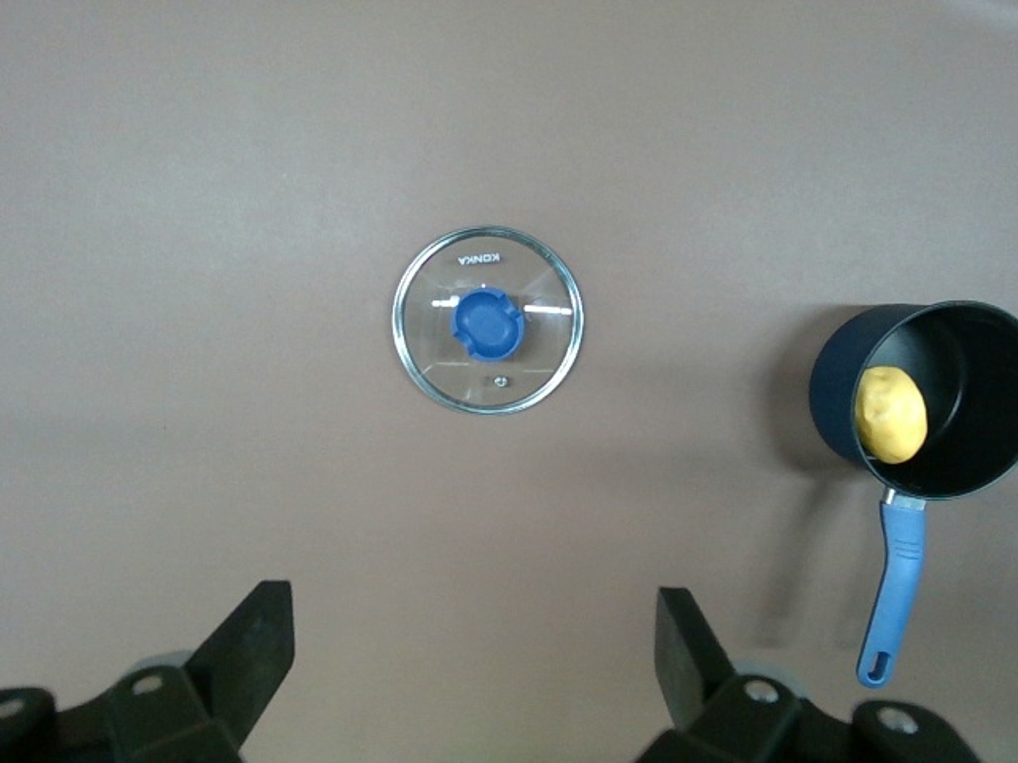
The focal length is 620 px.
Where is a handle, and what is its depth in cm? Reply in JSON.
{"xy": [902, 517], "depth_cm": 53.4}
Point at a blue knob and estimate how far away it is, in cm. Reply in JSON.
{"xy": [485, 326], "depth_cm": 51.1}
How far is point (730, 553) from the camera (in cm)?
61.8
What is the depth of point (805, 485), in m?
0.609
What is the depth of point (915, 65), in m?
0.547
